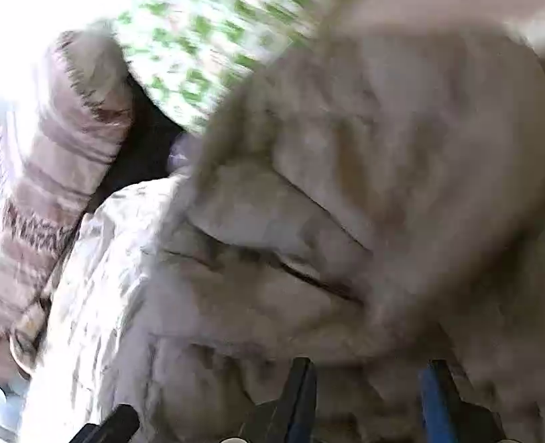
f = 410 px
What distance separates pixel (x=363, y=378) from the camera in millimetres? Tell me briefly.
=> Roughly 162 mm.
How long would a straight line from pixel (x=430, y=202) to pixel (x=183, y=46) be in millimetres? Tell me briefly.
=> Looks like 389 mm.
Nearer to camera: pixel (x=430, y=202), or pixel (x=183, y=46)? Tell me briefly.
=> Pixel (x=430, y=202) is closer.
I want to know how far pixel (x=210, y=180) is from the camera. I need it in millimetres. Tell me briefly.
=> Around 257 mm.
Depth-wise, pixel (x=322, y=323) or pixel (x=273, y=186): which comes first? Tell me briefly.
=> Closer: pixel (x=322, y=323)
